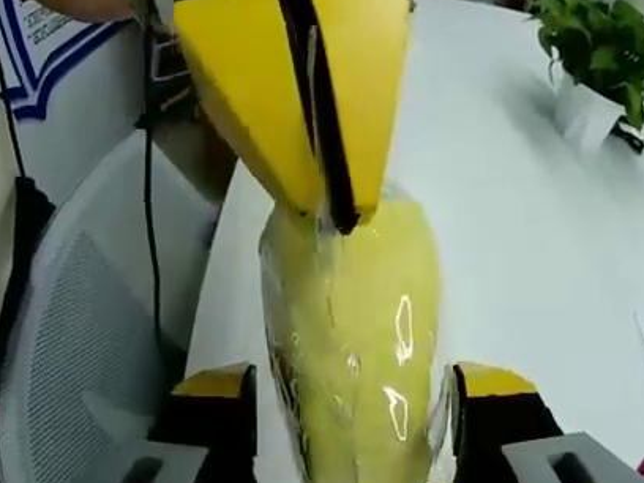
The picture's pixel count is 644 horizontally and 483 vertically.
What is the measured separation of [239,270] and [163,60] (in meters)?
1.803

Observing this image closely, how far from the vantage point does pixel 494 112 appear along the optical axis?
568mm

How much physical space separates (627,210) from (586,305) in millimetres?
260

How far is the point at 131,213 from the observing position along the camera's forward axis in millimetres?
320

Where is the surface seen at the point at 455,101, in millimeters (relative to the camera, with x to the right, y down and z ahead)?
(266, -281, 589)

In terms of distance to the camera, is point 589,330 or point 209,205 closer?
point 589,330

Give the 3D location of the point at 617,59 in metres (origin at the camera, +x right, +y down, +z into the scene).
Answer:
(0.483, -0.298, 0.319)

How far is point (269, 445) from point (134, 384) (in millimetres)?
161

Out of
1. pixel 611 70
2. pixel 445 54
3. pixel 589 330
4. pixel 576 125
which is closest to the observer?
pixel 589 330

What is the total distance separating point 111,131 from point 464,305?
2.070m

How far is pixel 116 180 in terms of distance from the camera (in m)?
0.299

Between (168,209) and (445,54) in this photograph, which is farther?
(445,54)

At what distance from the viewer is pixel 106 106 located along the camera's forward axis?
1547 millimetres

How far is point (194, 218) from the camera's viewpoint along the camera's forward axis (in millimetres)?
403

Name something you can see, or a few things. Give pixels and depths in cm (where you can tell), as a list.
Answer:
- white table (587, 245): 37.0 cm
- potted green plant (610, 54): 31.8 cm
- yellow silicone block (360, 370)
- grey mesh chair (97, 321)

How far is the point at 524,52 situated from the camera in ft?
2.640

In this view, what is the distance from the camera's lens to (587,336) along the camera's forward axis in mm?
295

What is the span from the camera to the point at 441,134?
1.706ft
